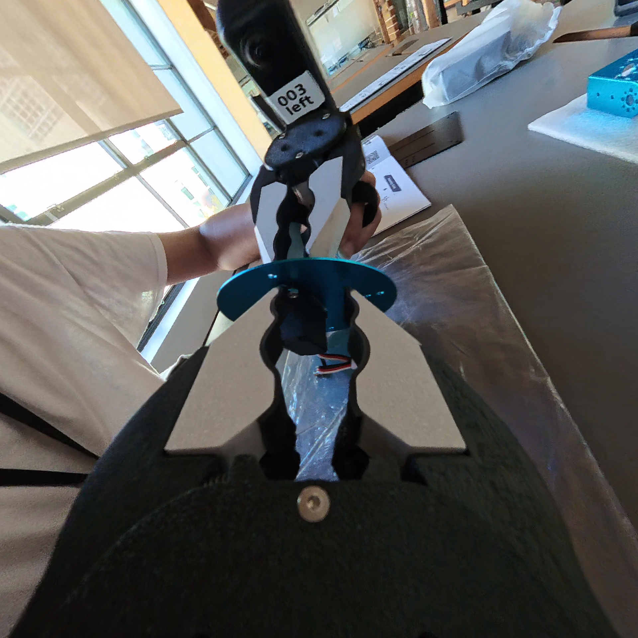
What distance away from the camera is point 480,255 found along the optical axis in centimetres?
20.9

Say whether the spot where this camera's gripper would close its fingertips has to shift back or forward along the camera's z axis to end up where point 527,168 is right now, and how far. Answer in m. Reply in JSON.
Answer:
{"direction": "forward", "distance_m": 0.092}

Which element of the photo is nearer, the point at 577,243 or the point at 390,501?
the point at 390,501

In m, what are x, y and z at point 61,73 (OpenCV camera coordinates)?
(-1.855, -1.766, 1.927)

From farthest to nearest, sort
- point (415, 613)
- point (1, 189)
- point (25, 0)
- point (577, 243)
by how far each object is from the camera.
1. point (25, 0)
2. point (1, 189)
3. point (577, 243)
4. point (415, 613)

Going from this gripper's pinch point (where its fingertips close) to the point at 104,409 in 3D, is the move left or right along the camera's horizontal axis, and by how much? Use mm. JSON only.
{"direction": "left", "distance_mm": 262}

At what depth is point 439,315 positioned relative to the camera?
193 mm

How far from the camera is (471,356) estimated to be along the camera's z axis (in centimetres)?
16.1

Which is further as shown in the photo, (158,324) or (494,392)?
(158,324)

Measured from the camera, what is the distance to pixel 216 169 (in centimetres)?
382.1

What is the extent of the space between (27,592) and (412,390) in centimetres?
36.9

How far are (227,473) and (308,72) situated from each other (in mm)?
248

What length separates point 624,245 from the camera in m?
0.15

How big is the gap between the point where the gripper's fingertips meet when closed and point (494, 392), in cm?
10.9

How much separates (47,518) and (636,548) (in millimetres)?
404

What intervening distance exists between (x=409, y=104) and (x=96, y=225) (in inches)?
88.56

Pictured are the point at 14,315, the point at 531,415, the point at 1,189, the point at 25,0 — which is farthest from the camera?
the point at 25,0

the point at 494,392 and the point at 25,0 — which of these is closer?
the point at 494,392

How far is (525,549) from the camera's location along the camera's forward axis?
4.7 cm

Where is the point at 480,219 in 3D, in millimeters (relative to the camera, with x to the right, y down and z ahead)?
(142, -87, 235)

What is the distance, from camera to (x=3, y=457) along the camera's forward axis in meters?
0.24

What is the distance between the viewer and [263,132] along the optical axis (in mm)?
4298

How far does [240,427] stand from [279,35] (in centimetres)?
22.5

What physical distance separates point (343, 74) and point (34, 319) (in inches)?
145.28

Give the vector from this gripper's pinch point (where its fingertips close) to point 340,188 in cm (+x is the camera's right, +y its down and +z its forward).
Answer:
(1.5, -7.2, 2.6)

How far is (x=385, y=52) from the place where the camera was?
5.910 ft

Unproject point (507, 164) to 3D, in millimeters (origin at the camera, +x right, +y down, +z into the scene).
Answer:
(187, -153, 266)
